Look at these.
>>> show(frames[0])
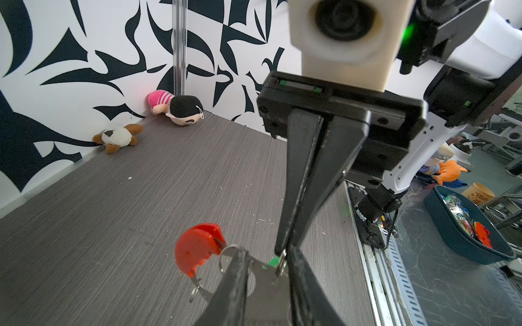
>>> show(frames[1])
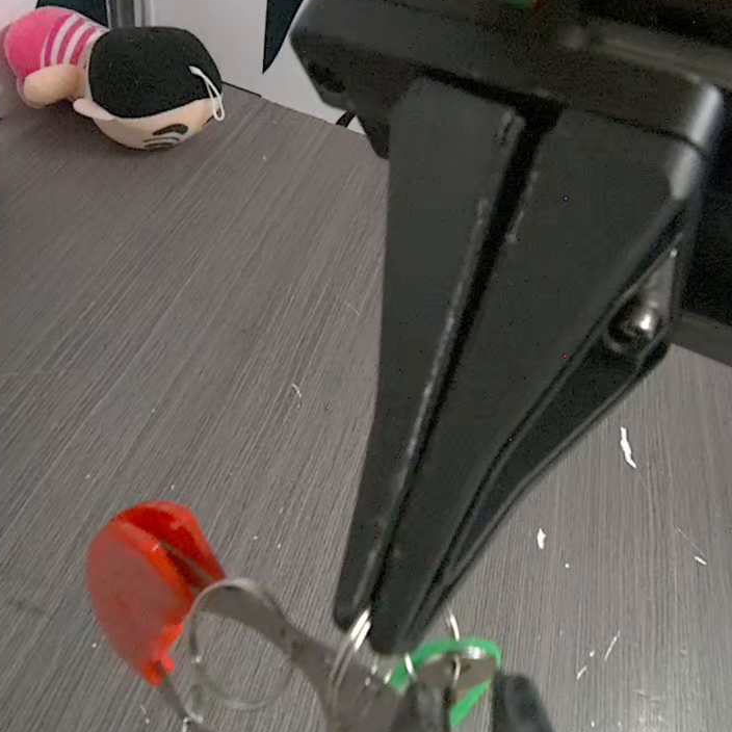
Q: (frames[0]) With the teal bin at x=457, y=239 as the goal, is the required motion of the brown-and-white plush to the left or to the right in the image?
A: right
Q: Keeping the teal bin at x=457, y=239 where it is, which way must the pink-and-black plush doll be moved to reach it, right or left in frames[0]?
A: right
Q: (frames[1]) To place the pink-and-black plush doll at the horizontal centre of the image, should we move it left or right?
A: right
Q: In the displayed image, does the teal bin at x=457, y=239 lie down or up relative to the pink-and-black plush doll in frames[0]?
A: down
